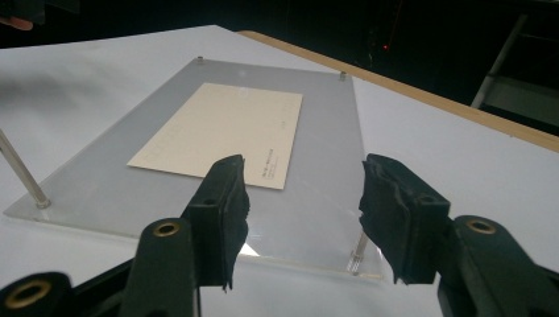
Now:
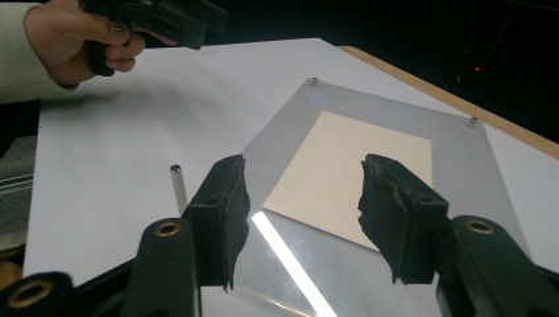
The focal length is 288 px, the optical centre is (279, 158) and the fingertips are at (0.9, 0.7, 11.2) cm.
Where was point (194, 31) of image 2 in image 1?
[31, 3]
